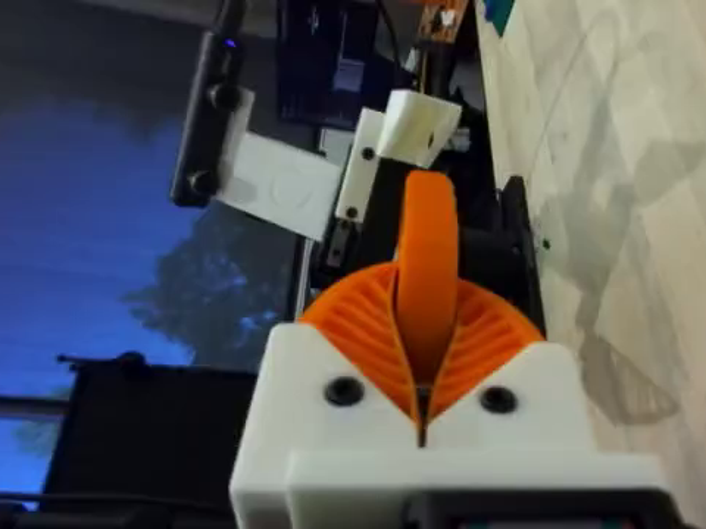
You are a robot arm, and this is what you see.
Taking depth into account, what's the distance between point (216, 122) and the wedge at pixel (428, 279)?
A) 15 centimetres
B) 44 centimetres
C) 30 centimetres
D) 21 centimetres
C
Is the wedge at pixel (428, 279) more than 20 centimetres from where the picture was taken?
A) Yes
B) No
B
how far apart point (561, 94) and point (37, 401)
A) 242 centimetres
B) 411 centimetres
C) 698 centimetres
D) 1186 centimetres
A
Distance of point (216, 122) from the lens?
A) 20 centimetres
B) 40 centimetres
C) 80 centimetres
B
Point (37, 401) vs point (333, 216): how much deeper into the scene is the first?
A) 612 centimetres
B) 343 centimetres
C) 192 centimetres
C
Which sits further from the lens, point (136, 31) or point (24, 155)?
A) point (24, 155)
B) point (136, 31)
B
